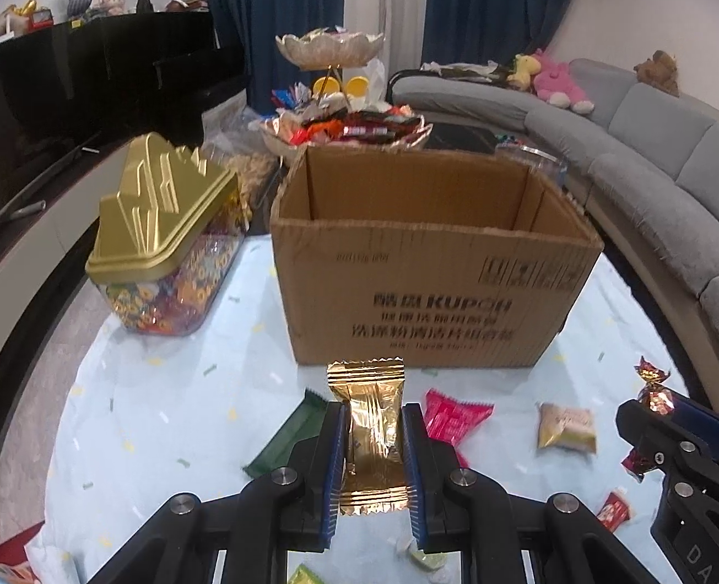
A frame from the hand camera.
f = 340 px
Which has more distance from the camera: the tiered snack dish @ (329, 52) or the open cardboard box @ (432, 284)? -> That's the tiered snack dish.
how far away is the pale blue cloth @ (168, 394) from the camera in this shot
A rough figure will do. -> 27 centimeters.
When you look at this photo, can you tell me which of the two, the beige packet @ (566, 426) or the gold foil snack packet @ (371, 421), is positioned farther away from the camera that took it? -> The beige packet lies farther out.
What's the depth of pixel (262, 47) in this frame? A rough figure will do. -> Around 192 centimeters.
So how far away from us is the pink packet @ (452, 415) in this picture? A rough figure will do. -> The camera is 24 centimeters from the pink packet @ (452, 415).
What margin of depth does pixel (211, 134) have over pixel (510, 385)? A rough figure will do. -> Pixel (211, 134) is farther by 17 centimeters.
